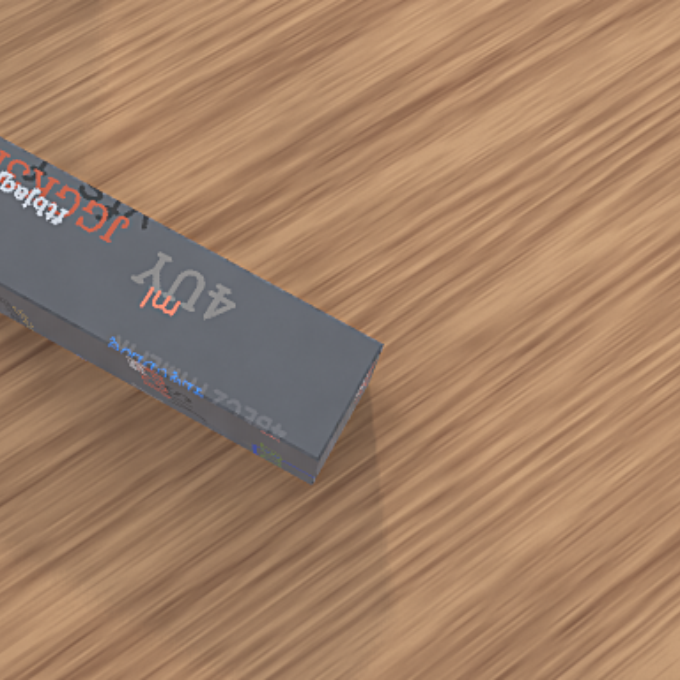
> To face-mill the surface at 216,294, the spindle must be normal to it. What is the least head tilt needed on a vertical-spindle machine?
0 degrees.
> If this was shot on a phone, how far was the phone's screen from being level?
17 degrees.
